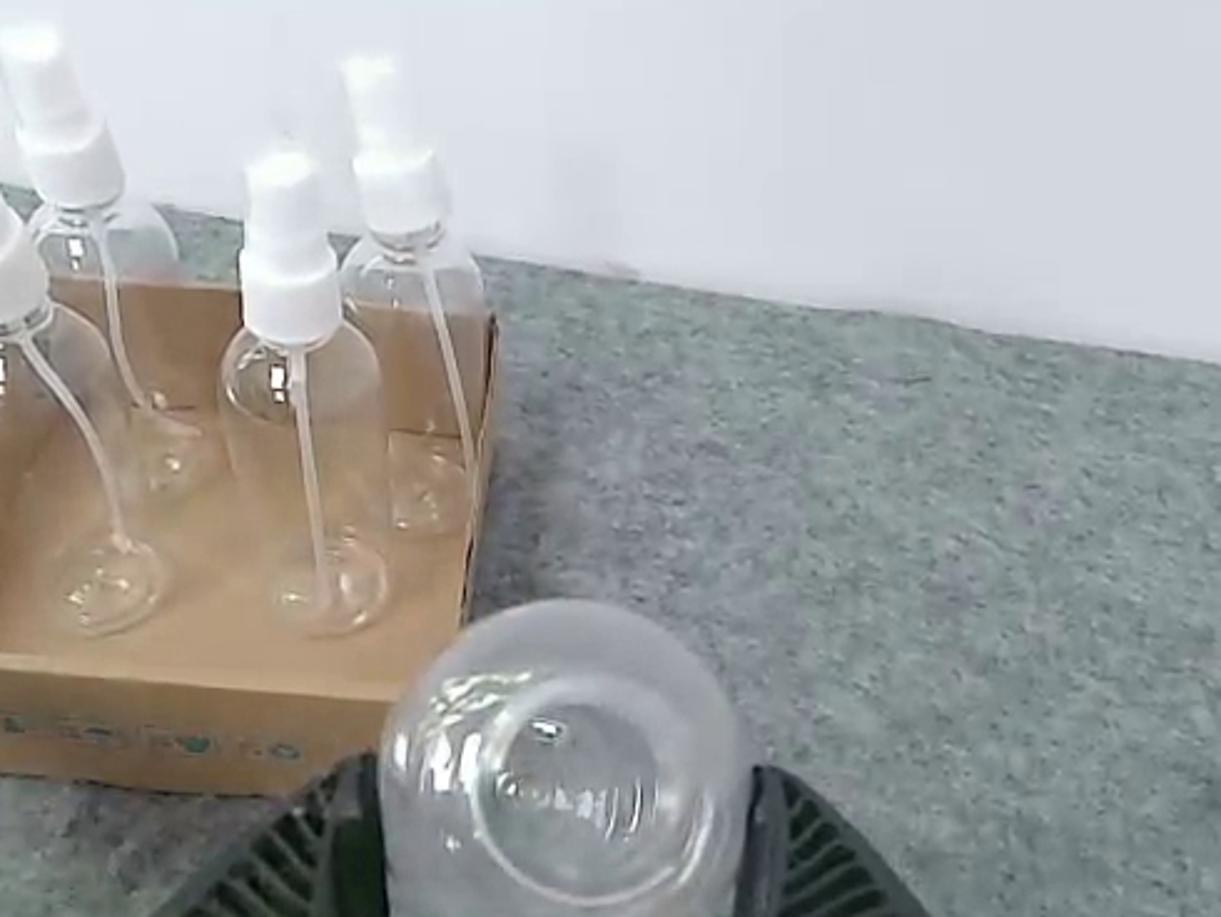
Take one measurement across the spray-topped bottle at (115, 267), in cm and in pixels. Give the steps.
Actual size: about 14.6 cm
Opposite edges: (3, 34), (212, 466)
Apparent size = sqrt((212 - 3)^2 + (466 - 34)^2) = 480 px
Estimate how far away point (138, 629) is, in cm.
33.4
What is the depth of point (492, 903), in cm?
12.4
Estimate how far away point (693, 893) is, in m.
0.124
